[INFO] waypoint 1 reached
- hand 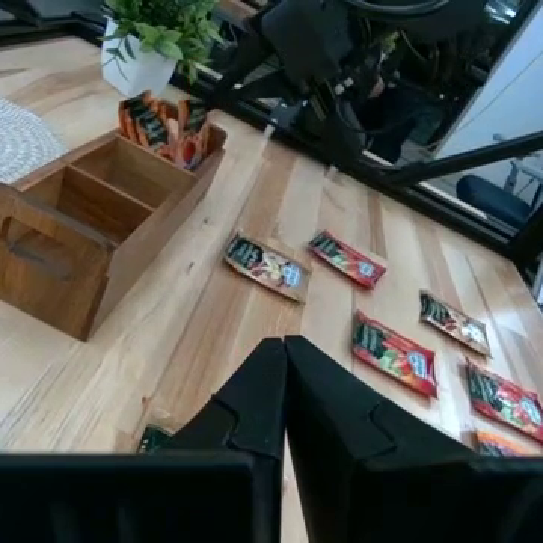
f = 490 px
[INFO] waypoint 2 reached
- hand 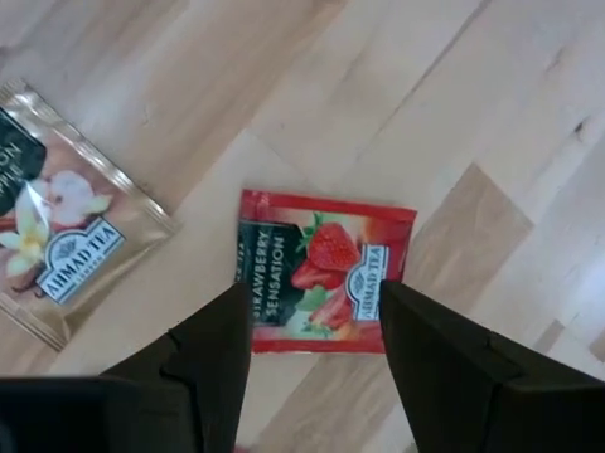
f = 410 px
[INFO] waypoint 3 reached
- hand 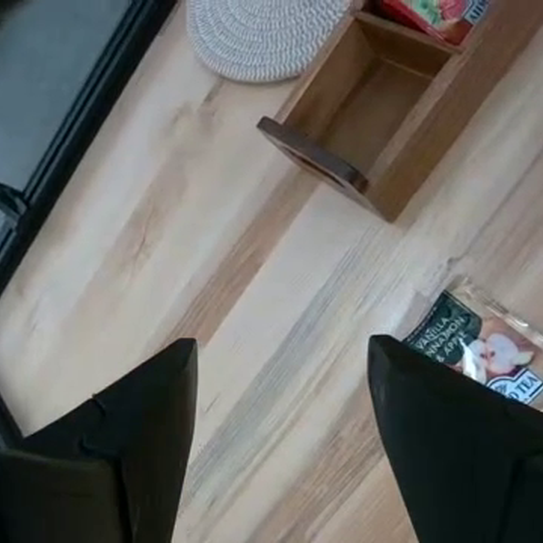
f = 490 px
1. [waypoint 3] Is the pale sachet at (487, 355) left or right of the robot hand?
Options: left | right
right
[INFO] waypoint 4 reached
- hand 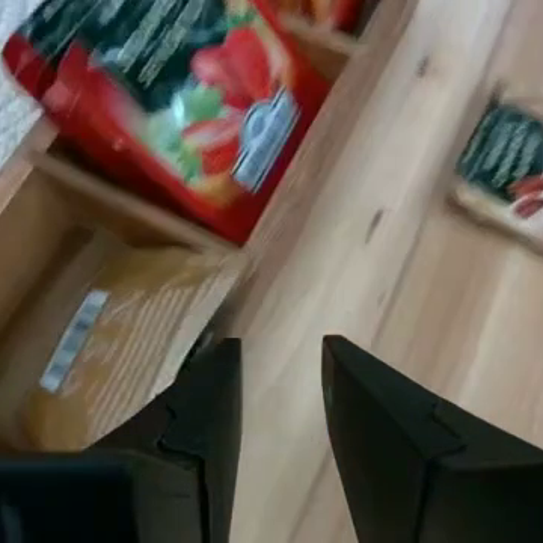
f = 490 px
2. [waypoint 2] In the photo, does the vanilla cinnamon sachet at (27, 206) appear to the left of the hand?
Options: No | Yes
Yes
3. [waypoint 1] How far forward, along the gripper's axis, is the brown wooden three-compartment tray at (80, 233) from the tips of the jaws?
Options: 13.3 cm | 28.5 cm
13.3 cm
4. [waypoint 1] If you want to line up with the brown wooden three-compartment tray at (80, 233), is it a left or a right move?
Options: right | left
left
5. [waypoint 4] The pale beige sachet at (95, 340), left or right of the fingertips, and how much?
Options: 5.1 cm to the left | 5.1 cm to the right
5.1 cm to the left
